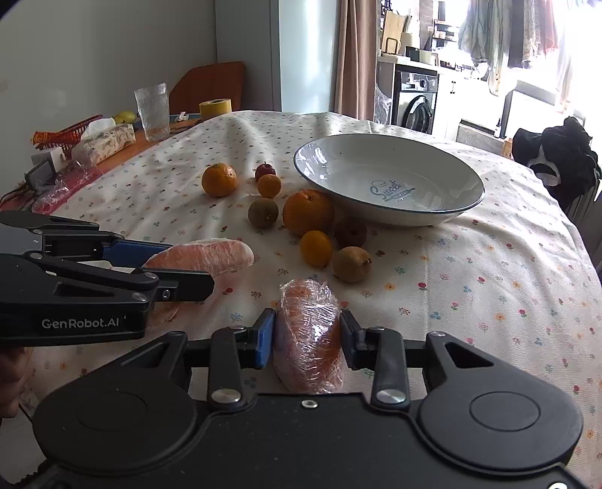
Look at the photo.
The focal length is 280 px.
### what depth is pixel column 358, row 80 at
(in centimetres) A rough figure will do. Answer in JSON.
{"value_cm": 117}

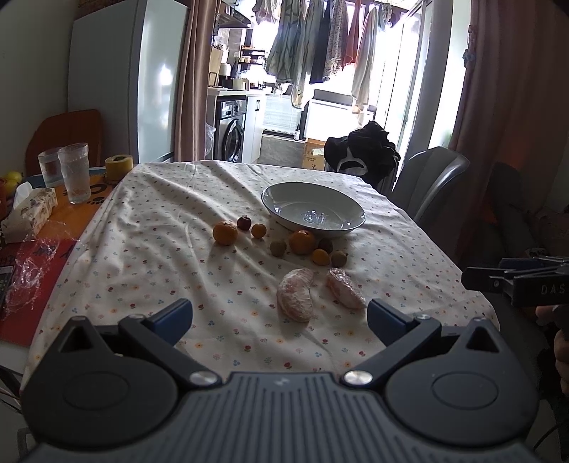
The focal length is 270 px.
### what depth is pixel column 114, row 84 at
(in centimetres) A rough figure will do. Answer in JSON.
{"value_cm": 87}

